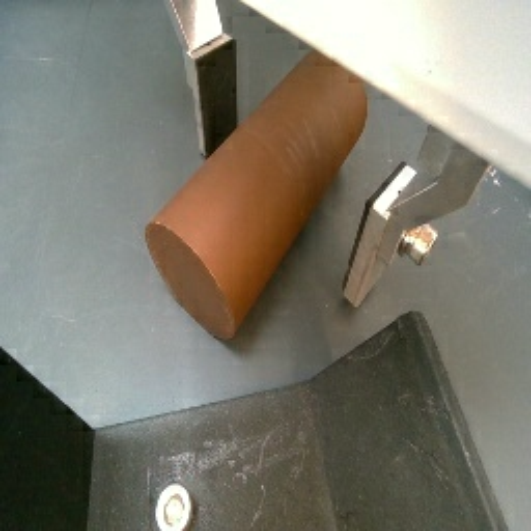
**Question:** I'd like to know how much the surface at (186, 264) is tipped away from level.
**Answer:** 89 deg

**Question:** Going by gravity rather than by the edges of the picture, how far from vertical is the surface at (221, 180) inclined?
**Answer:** 84 deg

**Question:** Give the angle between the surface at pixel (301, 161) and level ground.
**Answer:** 41 deg

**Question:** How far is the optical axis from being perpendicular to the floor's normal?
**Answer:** 55 deg

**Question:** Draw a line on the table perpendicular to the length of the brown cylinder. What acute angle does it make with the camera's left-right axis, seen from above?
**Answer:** 32 deg

